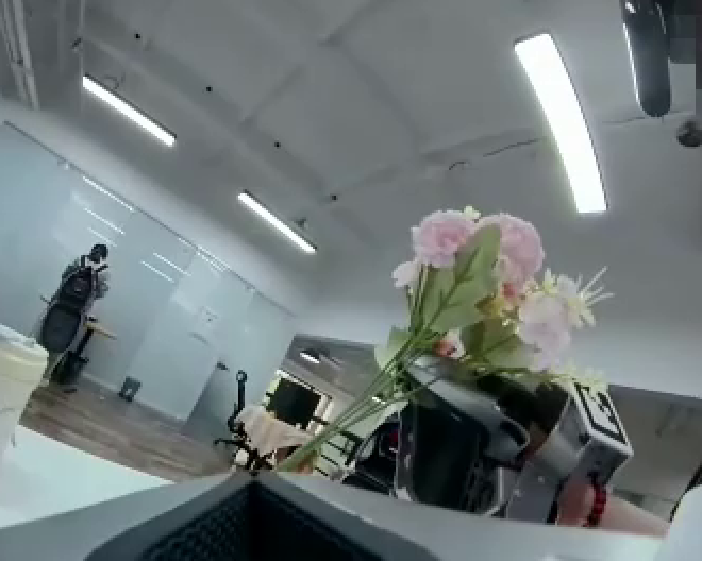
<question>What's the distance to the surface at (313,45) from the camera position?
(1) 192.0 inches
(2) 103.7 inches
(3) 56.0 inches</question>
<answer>2</answer>
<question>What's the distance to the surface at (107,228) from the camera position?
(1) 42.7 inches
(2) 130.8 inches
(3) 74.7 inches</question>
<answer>2</answer>
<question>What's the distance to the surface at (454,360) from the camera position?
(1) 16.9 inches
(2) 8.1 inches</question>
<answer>2</answer>
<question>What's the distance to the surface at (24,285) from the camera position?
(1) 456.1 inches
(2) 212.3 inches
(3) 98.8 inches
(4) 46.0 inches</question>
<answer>3</answer>
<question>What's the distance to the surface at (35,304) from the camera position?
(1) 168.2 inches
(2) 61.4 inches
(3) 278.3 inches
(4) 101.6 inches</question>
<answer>4</answer>
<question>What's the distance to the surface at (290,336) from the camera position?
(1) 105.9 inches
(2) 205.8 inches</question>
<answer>2</answer>
